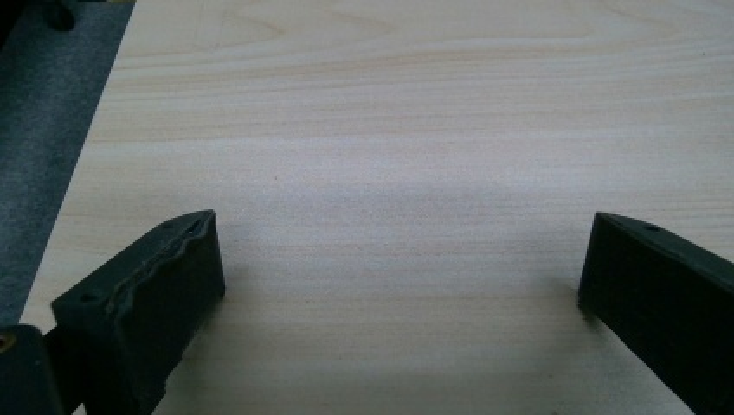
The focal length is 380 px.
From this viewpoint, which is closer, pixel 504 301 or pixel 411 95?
pixel 504 301

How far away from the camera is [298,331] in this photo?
0.299 feet

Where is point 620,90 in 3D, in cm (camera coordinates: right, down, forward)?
(8.5, -3.9, 12.5)

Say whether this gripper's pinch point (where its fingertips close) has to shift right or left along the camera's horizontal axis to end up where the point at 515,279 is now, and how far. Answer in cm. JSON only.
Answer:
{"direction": "right", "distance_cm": 2.8}

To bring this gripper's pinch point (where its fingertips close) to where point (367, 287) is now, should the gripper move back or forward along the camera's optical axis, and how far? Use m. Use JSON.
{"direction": "back", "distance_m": 0.018}

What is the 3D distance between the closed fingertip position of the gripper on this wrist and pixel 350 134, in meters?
0.03

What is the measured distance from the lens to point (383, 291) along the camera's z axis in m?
0.10

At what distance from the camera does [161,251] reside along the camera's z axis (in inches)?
2.58

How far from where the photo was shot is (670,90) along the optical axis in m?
0.12

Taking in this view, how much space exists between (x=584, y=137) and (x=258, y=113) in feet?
0.34

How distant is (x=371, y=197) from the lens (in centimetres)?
10.7

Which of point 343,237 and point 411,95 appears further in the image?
point 411,95

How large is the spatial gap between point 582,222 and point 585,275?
0.085ft

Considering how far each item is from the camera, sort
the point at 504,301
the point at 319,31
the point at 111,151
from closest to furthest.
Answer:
the point at 504,301 < the point at 111,151 < the point at 319,31

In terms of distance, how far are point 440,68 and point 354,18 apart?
40mm

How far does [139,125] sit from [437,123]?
9.5 cm

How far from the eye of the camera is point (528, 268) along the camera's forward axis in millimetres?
98

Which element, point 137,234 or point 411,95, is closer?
point 137,234

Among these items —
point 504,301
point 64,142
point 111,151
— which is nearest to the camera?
point 504,301

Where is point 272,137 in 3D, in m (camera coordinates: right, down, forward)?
(-0.029, -0.022, 0.117)

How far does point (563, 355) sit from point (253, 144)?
10.2 centimetres

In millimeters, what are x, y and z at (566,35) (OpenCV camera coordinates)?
(74, -64, 137)

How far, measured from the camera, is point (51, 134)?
810mm

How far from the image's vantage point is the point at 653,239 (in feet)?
0.22

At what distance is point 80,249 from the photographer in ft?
0.33

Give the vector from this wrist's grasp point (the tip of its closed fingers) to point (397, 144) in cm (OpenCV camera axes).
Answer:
(0.0, -2.7, 0.2)

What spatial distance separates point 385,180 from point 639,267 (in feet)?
0.21
